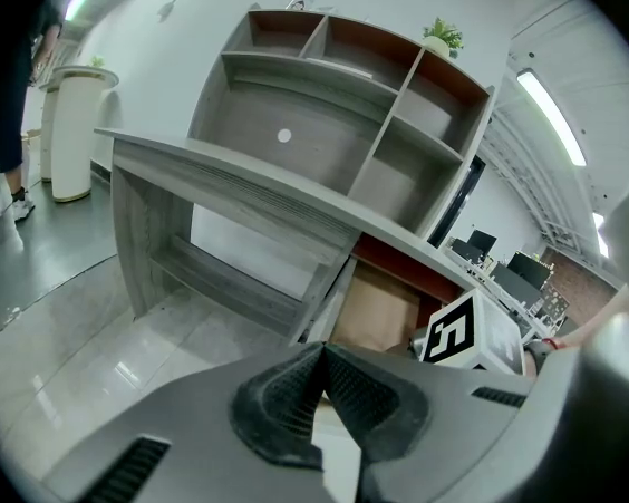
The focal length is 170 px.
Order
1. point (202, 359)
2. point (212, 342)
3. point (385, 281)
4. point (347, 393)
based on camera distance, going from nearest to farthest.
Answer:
point (347, 393), point (385, 281), point (202, 359), point (212, 342)

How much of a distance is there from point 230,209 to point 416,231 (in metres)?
0.522

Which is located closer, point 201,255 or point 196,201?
point 196,201

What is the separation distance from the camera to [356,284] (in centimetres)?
27.9

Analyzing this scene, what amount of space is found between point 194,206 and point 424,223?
86.7 cm

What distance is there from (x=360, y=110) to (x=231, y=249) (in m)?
0.719

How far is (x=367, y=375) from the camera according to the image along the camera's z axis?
64 mm

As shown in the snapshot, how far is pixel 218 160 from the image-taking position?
16.1cm

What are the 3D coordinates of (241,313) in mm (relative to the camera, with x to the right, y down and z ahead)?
(-229, 193, 483)

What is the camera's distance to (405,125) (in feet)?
1.194

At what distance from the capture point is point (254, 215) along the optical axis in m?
0.224

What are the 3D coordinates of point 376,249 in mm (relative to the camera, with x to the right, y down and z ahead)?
(85, -4, 222)

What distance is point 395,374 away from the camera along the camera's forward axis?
0.199 feet

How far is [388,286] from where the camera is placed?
11.63 inches

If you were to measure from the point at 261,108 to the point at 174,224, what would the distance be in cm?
54.0

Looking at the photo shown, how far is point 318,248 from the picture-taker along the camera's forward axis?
0.231 m

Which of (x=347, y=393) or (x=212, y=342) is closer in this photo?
(x=347, y=393)

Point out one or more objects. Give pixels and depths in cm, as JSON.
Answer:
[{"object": "drawer", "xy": [377, 309], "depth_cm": 26.8}]
